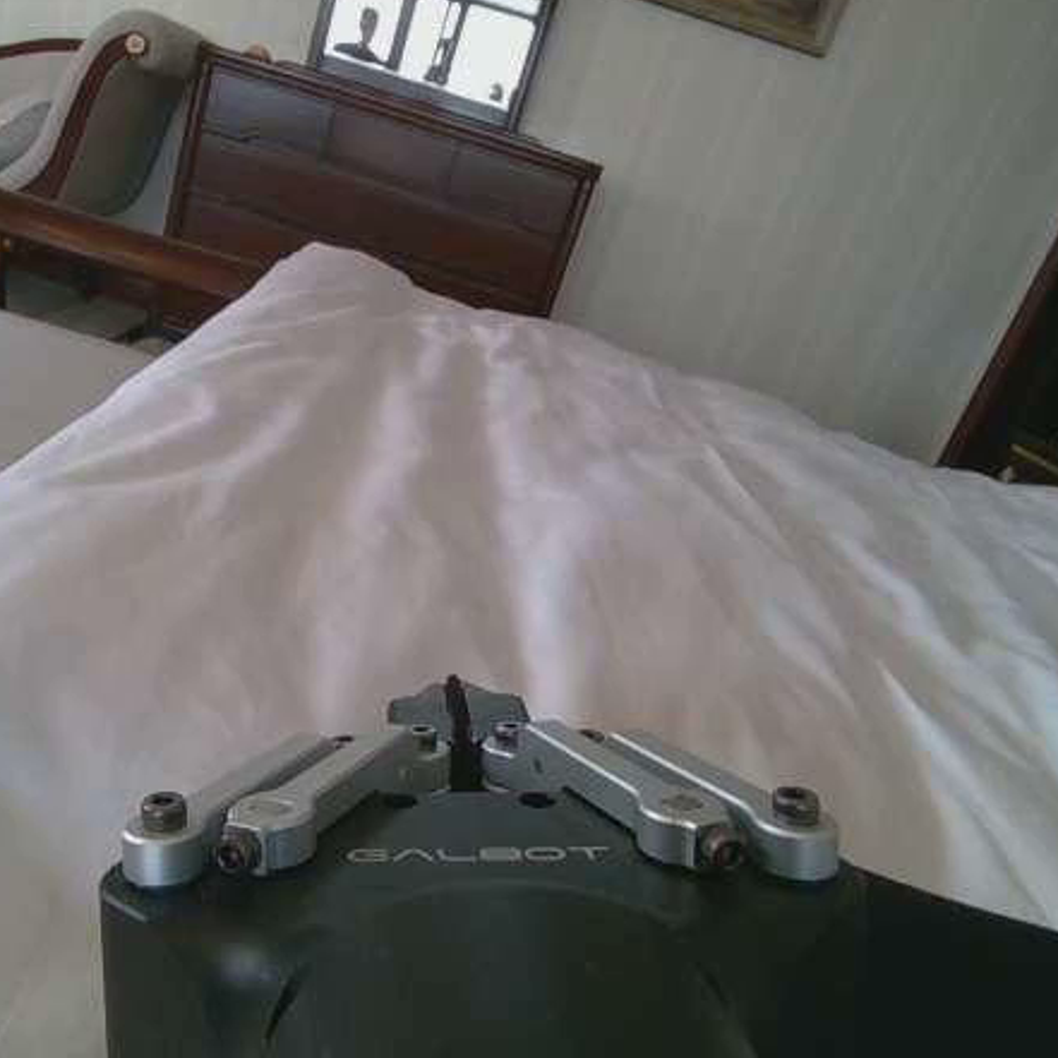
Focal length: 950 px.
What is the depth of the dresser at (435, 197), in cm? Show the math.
Actual size ≈ 113.1 cm
Edges: (185, 143), (579, 228)
Size in the image = √((579 − 185)² + (228 − 143)²) = 403 px
Distance from the camera = focal length × actual size ÷ size in the image = 950 × 113.1 ÷ 403 = 266.6 cm
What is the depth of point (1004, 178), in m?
3.013
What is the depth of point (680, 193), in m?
3.084
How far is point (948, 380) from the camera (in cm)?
324.1
